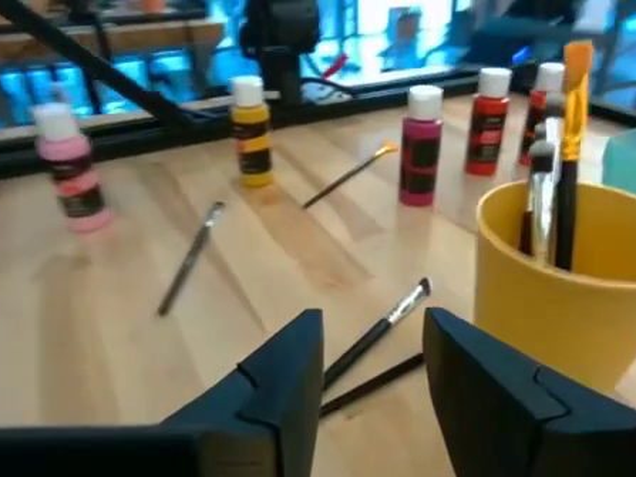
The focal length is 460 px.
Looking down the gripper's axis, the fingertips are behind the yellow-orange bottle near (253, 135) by 336 mm.
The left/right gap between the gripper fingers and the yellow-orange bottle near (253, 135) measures 89 mm left.
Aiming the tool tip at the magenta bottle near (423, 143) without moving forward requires 59 mm right and 5 mm up.
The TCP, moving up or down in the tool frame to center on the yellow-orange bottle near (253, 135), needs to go 6 mm up.
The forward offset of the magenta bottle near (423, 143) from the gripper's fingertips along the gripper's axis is 294 mm.
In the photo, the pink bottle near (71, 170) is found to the left of the gripper.
